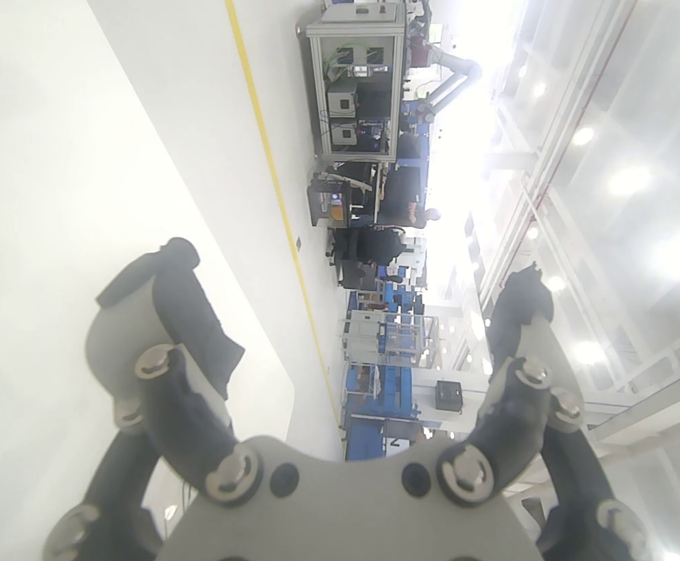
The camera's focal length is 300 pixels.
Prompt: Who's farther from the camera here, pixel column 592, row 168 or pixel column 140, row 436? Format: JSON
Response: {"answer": "pixel column 592, row 168"}

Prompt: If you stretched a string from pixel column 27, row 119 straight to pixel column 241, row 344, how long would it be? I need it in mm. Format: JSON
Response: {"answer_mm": 435}

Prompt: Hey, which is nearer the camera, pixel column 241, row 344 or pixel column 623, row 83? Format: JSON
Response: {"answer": "pixel column 241, row 344"}

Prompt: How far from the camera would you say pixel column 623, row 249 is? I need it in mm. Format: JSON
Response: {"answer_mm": 3913}

